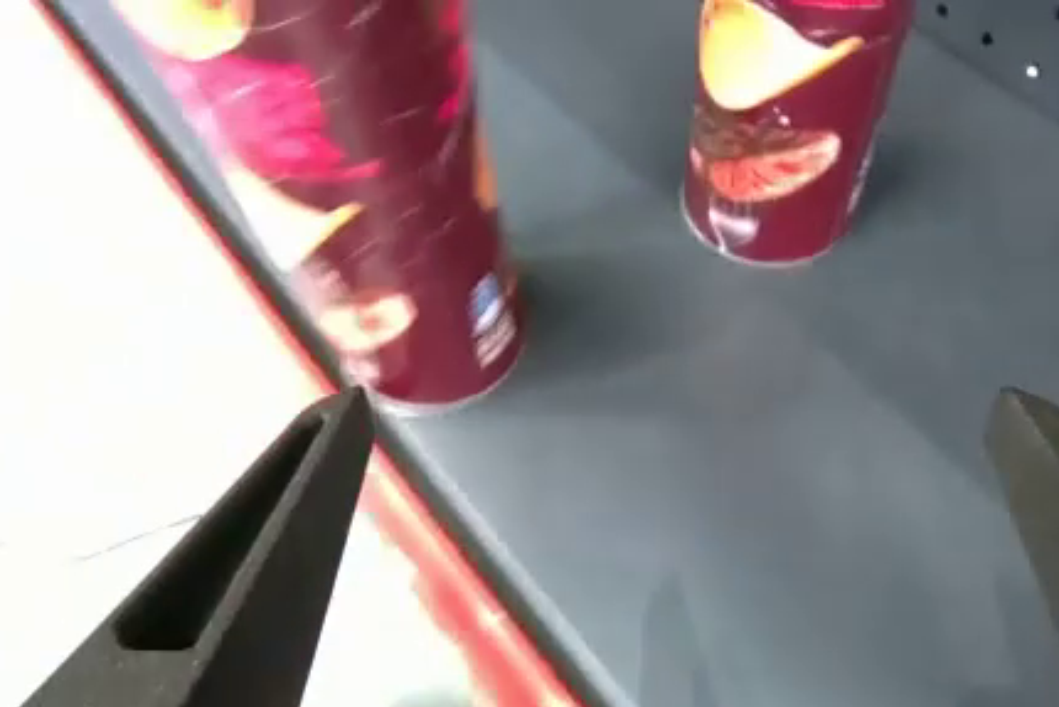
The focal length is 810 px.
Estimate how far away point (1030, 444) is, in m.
0.111
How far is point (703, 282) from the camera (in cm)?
30.0
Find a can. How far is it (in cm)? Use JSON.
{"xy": [799, 57], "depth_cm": 21.4}
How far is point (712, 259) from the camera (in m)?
0.305
